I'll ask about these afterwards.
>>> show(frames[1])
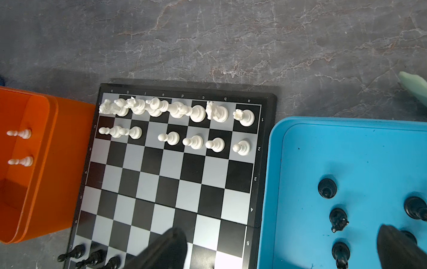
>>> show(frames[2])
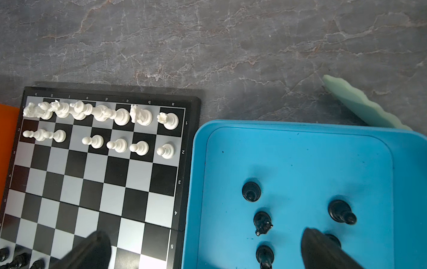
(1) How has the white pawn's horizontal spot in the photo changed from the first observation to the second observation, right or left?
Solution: left
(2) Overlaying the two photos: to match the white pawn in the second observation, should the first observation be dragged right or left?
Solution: left
